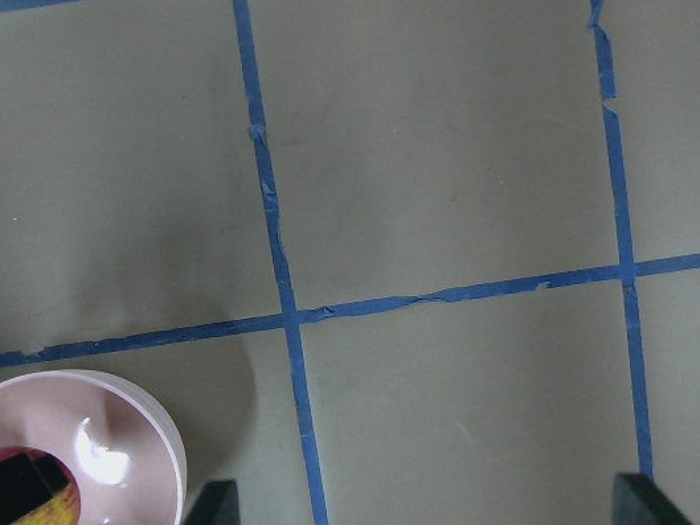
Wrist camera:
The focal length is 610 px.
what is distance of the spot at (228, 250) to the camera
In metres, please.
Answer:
0.427 metres.
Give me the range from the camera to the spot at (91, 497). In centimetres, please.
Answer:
44.6 centimetres.
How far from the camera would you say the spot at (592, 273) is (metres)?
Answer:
0.417 metres.
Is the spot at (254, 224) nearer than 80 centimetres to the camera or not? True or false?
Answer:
True.
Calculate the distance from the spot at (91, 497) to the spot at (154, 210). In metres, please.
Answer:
0.212 metres.
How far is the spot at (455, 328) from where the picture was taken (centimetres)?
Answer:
42.5 centimetres.
